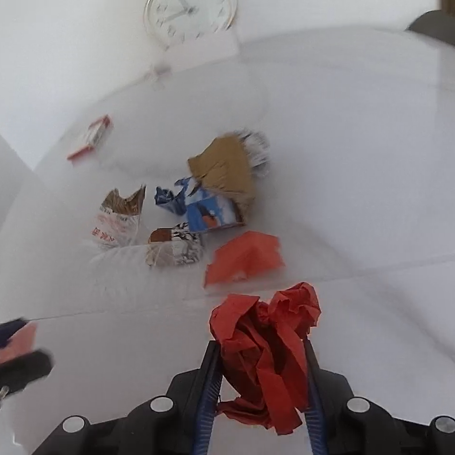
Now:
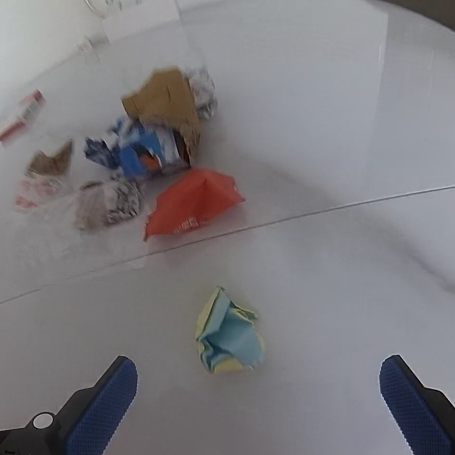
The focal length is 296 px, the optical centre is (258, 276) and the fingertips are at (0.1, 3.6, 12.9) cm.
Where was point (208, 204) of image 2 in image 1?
[255, 264]
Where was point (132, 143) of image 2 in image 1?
[196, 202]
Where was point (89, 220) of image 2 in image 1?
[158, 261]
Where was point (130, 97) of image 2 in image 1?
[195, 158]
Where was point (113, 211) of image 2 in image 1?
[179, 256]
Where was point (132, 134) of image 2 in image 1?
[196, 194]
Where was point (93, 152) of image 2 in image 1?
[162, 201]
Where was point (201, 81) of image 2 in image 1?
[256, 144]
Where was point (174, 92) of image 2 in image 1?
[231, 163]
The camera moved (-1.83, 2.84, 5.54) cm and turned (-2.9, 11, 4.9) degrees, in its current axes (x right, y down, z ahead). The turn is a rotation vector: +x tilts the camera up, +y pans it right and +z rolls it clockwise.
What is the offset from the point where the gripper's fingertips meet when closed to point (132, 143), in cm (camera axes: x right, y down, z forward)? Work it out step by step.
In image 1: (196, 202)
Lens distortion: too large to triangulate
Estimated depth: about 20.2 cm
Right of the camera: about -10.0 cm
Down from the camera: about -10.5 cm
From the fingertips = (right, down, depth) - fingertips = (-10.0, -10.5, 20.2) - (0.1, 3.6, 12.9) = (-10.1, -14.1, 7.3) cm
Would closing now pinch that exact spot? no
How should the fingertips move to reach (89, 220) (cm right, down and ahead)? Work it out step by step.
In image 1: (158, 261)
Lens distortion: too large to triangulate
Estimated depth: about 22.5 cm
Right of the camera: about -14.8 cm
Down from the camera: about -4.9 cm
From the fingertips = (right, down, depth) - fingertips = (-14.8, -4.9, 22.5) - (0.1, 3.6, 12.9) = (-14.9, -8.5, 9.6) cm
Would closing now pinch that exact spot? no
